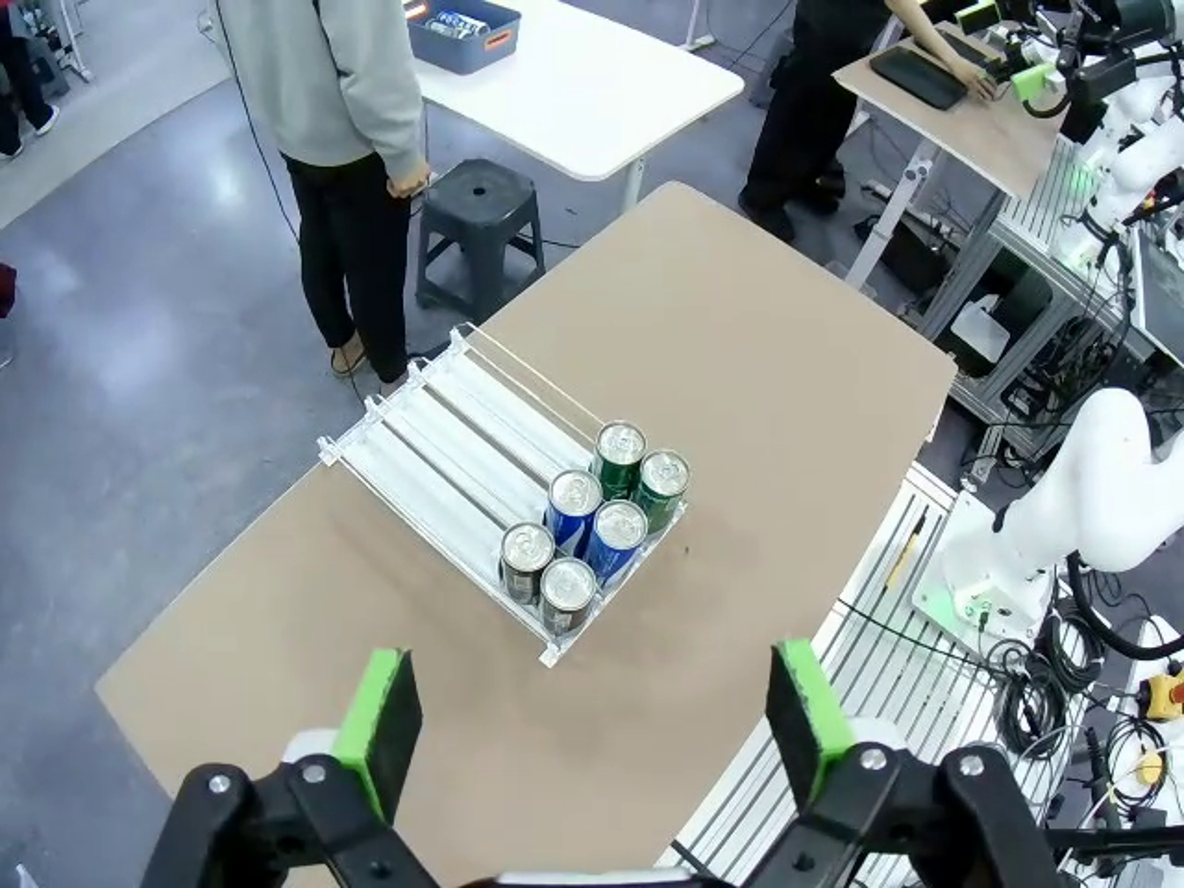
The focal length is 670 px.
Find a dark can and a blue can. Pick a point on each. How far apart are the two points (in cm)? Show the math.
Dark can: pixel (618, 443), depth ≈ 67.5 cm
Blue can: pixel (618, 528), depth ≈ 63.0 cm
Difference across the image ≈ 8.1 cm
Depth difference = 67.5 - 63.0 = 4.5 cm
Total distance = √(difference across the image² + depth difference²) = √(8.1² + 4.5²) = 9.3 cm
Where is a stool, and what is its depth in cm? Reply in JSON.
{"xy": [478, 208], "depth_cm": 168.9}
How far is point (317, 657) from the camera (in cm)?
66.3
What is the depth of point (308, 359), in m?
1.883
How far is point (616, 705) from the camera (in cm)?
68.2
